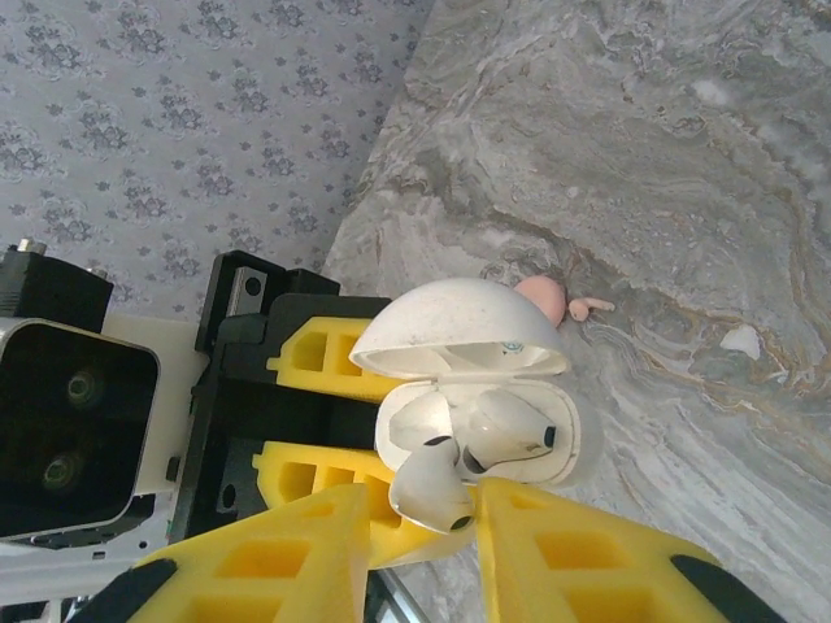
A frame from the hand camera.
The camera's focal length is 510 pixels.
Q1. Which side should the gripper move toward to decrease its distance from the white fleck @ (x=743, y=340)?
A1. Right

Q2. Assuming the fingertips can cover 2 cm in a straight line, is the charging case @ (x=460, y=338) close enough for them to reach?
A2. No

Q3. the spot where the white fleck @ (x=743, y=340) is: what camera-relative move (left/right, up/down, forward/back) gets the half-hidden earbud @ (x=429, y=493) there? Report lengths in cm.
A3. Right: 18.8 cm; up: 1.6 cm; forward: 20.1 cm

